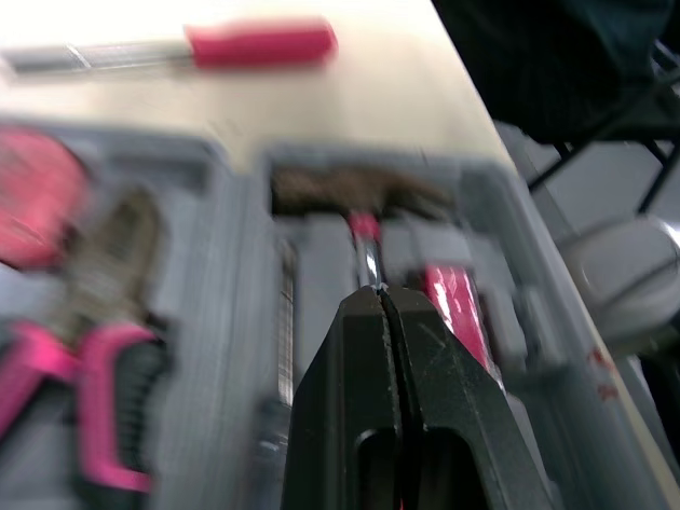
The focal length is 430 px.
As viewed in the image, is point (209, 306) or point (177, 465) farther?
point (209, 306)

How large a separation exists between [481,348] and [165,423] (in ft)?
0.32

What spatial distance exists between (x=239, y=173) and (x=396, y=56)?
0.17 m

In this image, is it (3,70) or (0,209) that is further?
(3,70)

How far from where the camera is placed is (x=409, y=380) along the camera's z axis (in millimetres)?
63

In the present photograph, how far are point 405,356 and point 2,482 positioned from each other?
10.5cm

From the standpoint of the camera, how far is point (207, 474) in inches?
4.08

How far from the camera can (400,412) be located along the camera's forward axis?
6.2 centimetres

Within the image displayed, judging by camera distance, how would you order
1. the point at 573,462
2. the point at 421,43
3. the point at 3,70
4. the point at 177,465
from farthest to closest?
1. the point at 421,43
2. the point at 3,70
3. the point at 573,462
4. the point at 177,465

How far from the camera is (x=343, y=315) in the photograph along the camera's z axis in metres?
0.08

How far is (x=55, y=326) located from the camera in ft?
0.40

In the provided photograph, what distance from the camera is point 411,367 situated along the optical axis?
6.4 centimetres

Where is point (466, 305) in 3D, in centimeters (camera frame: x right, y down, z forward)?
(4.4, 1.8, 14.6)

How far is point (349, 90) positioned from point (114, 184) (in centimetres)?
14.6

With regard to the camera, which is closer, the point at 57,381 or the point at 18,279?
the point at 57,381

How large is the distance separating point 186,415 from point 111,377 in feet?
0.08

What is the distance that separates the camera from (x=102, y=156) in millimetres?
171

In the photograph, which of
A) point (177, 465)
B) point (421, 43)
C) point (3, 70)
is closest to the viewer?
point (177, 465)

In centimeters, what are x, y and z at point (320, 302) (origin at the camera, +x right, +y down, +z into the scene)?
(-0.6, 1.6, 14.2)

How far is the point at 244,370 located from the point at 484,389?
7.8cm

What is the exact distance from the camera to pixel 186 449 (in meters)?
0.11

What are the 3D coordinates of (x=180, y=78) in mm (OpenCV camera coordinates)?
(-89, -99, 236)

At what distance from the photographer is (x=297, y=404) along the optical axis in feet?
0.20
